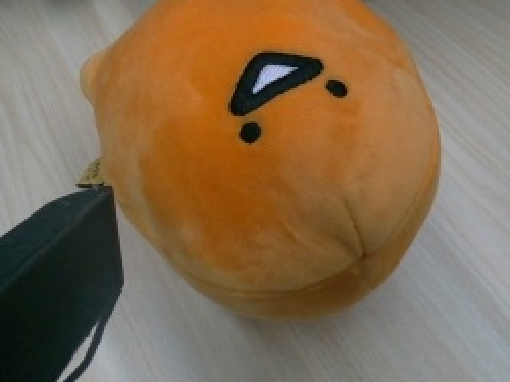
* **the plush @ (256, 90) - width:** 10.5 cm
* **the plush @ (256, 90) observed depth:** 12.3 cm
